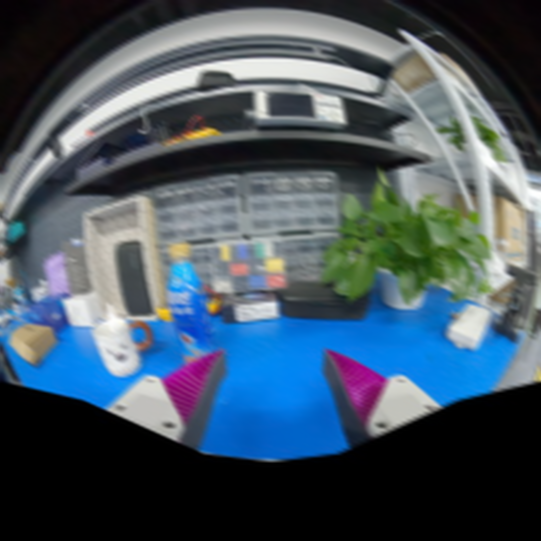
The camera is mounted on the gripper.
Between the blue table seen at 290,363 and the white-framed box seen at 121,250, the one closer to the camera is the blue table.
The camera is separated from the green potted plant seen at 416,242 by 12.5 inches.
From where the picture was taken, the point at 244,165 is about 26.6 inches away.
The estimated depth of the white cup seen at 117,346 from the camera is 10.6 inches.
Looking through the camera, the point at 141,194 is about 21.5 inches away.
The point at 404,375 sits 10.2 inches from the camera.
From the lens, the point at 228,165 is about 26.0 inches away.
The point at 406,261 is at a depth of 14.0 inches.
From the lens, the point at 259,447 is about 7.0 inches away.
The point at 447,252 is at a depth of 13.0 inches.
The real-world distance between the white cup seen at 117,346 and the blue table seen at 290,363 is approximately 12.3 inches.
